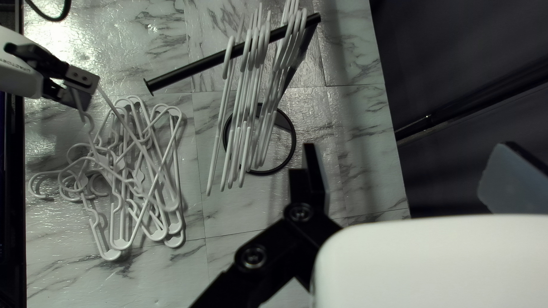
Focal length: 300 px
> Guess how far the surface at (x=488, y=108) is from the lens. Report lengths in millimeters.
Approximately 613 millimeters.
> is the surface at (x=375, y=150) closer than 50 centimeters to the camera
No.
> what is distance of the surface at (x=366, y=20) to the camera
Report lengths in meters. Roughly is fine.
Approximately 0.78 meters.
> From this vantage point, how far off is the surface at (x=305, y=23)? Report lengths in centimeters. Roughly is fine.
Approximately 34 centimeters.
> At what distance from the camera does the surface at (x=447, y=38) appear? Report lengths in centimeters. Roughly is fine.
Approximately 70 centimeters.
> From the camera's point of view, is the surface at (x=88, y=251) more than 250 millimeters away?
Yes.
